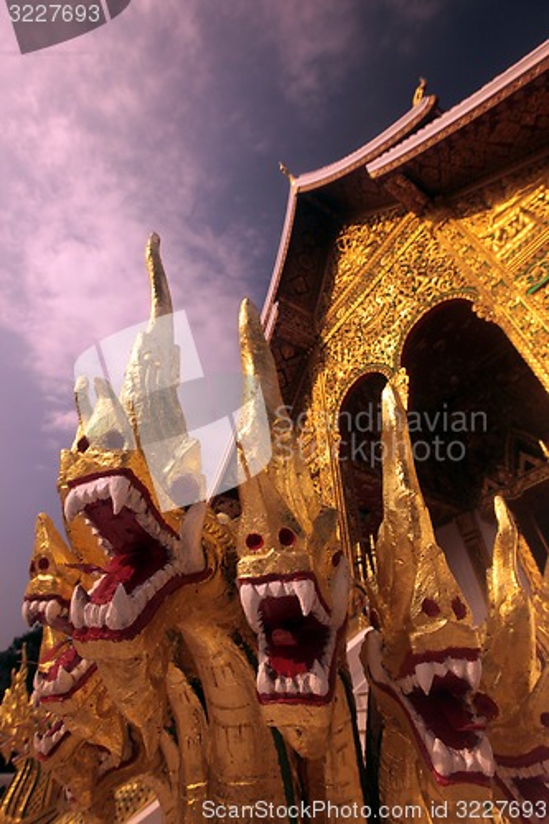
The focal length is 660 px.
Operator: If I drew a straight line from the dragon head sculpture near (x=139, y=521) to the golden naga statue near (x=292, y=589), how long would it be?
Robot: The 3D distance between the dragon head sculpture near (x=139, y=521) and the golden naga statue near (x=292, y=589) comes to 0.33 m.
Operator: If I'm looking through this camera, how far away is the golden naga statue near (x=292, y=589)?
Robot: The z-distance from the camera to the golden naga statue near (x=292, y=589) is 1.18 m.
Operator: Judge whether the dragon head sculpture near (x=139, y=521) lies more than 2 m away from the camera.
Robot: no
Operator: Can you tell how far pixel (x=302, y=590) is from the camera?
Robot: Pixel (x=302, y=590) appears at a camera distance of 1.18 m.
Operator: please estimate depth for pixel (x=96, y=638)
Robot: Along the camera's viewing axis, pixel (x=96, y=638) is 1.18 m out.
